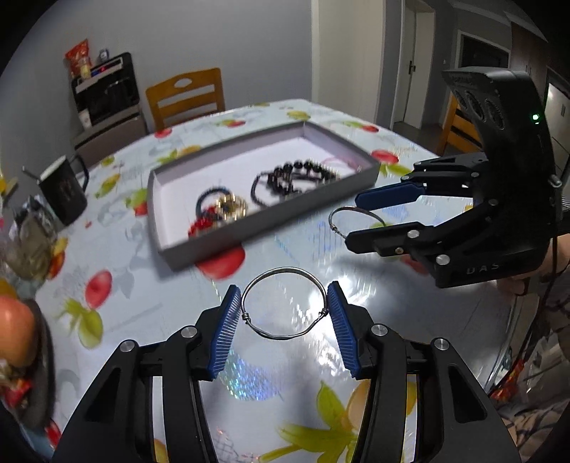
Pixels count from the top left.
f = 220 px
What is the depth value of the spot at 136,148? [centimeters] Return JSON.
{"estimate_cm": 45.1}

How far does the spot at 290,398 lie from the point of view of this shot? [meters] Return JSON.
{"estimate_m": 0.127}

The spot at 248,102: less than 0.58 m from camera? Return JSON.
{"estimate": false}

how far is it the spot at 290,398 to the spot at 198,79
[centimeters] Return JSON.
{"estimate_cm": 129.9}

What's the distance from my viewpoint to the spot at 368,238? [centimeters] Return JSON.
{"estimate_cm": 13.7}

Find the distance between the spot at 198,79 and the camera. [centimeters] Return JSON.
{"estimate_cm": 88.6}

